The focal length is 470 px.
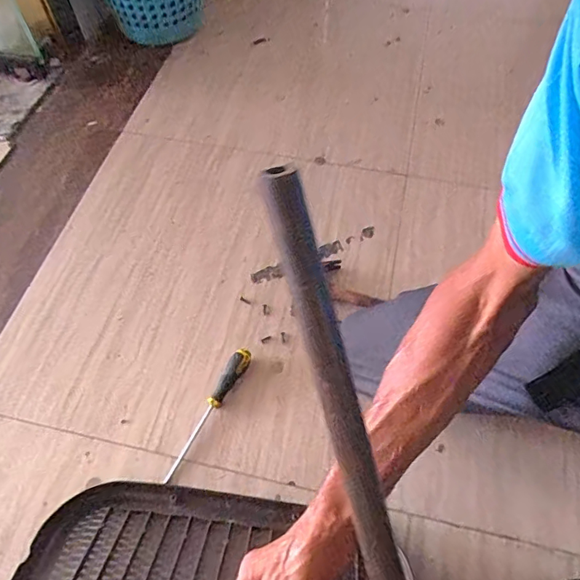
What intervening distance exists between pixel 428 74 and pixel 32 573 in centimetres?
111.0

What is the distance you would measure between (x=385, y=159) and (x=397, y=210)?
0.128 metres

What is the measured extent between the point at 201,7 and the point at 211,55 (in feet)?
0.481

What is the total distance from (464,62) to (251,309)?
77.0 cm

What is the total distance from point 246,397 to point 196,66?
2.585ft

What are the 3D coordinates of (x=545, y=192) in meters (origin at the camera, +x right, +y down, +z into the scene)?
(0.157, -0.060, 0.290)

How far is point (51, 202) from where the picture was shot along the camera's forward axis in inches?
35.21

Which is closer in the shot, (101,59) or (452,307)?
(452,307)

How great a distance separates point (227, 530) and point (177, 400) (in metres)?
0.190

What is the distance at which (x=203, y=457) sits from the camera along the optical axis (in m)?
0.639

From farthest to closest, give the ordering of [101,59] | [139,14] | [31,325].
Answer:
[101,59], [139,14], [31,325]

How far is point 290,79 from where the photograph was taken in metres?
1.068

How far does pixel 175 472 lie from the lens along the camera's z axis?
624mm

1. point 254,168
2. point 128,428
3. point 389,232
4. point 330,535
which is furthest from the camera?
point 254,168

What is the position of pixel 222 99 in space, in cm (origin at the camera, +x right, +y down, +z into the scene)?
(-14.3, -40.6, 100.7)

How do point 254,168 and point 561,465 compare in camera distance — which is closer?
point 561,465

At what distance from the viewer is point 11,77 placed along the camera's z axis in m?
1.004

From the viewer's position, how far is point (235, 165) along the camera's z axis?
91.8 cm

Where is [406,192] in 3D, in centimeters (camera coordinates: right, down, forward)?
(21.6, -17.9, 87.0)

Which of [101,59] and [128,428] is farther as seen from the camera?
[101,59]

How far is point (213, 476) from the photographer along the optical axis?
2.051 feet

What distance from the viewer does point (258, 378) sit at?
0.697 metres

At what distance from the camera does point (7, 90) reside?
100.4cm
